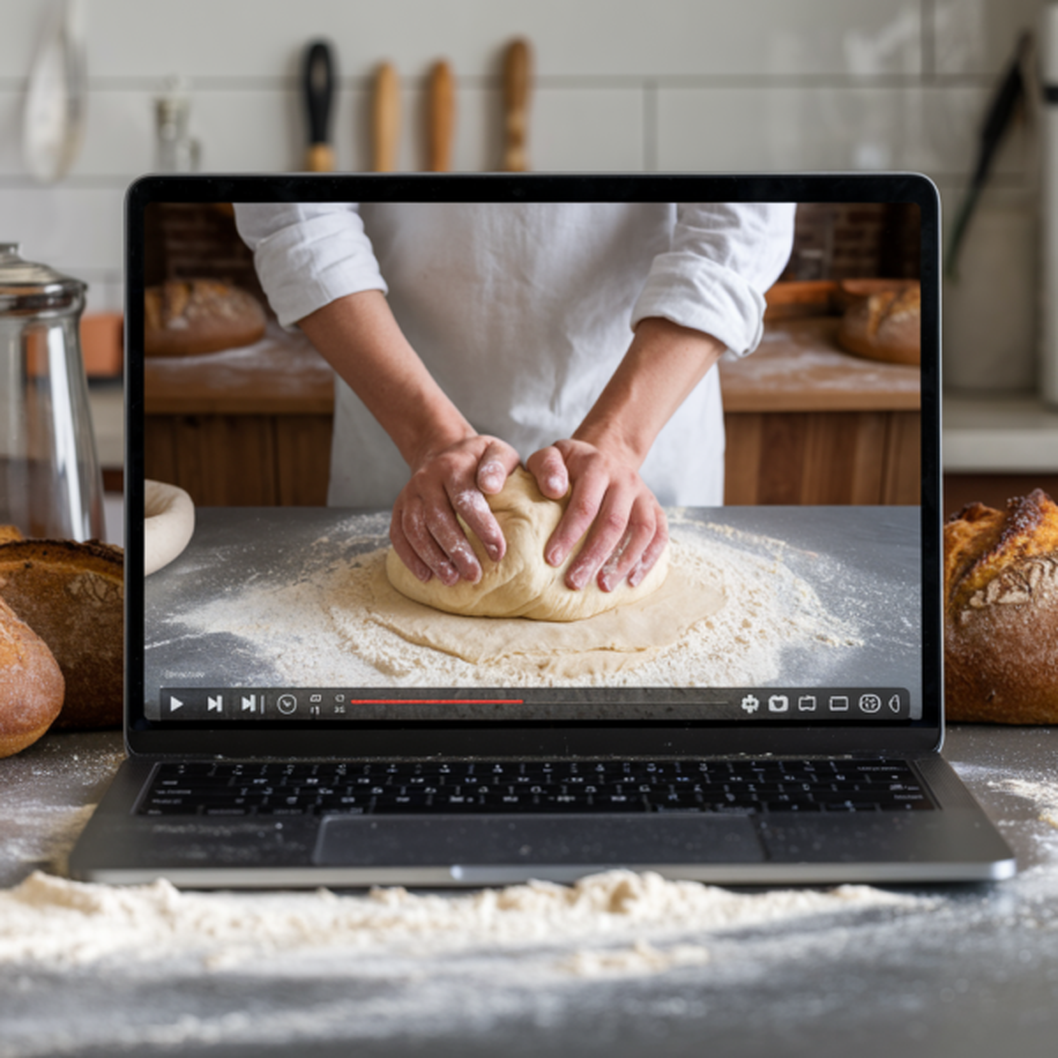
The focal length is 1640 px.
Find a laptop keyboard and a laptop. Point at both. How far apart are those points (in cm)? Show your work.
Laptop keyboard: pixel (533, 787), depth ≈ 58.6 cm
Laptop: pixel (543, 739), depth ≈ 62.4 cm
Gap across the image ≈ 1.3 cm
Depth gap = 62.4 - 58.6 = 3.8 cm
Distance = √(gap across the image² + depth gap²) = √(1.3² + 3.8²) = 4.0 cm
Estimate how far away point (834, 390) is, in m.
0.671
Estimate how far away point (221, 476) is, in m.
0.651
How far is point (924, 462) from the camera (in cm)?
63.3
